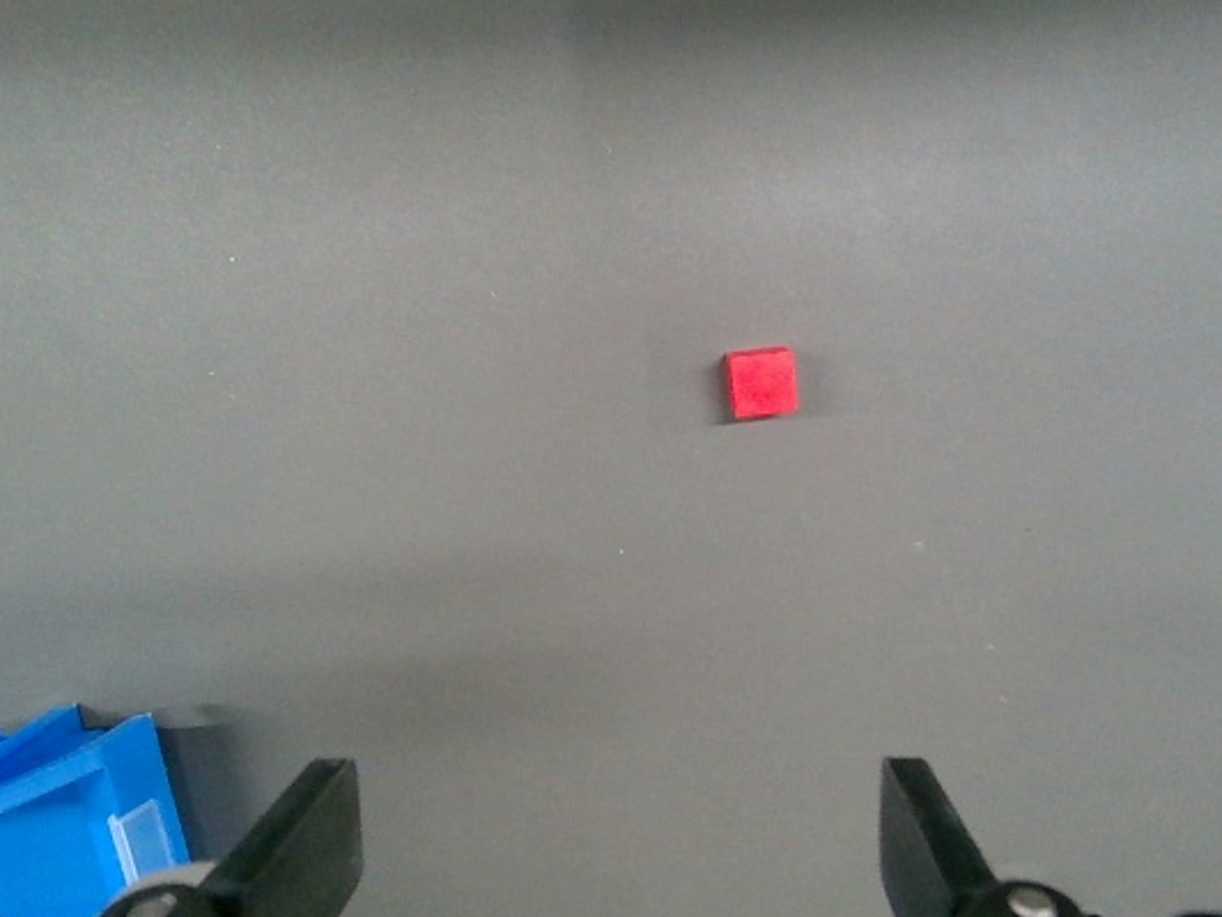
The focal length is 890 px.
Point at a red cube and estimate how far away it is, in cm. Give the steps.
Location: (759, 375)
Opposite edges: (759, 350), (767, 417)
Apparent size = sqrt((767 - 759)^2 + (417 - 350)^2) = 67 px
Real size ≈ 3.9 cm
Distance from the camera = focal length * real size / apparent size = 890 * 3.9 / 67 = 51.8 cm
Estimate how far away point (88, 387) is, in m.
0.542
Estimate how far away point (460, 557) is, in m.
0.564
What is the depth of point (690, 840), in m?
0.602
